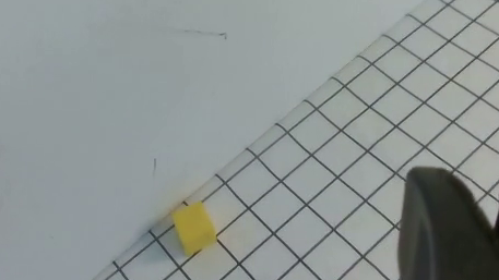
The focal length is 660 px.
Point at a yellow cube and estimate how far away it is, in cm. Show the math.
Location: (193, 227)
Endpoints: (186, 207), (202, 248)
Size in pixels = √((202 - 186)² + (248 - 207)²) = 44 px
True size ≈ 4.6 cm
Depth = focal length × true size / size in pixels = 660 × 4.6 / 44 = 69.0 cm
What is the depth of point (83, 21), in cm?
49.2
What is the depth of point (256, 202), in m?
0.757
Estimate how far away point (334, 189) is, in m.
0.754
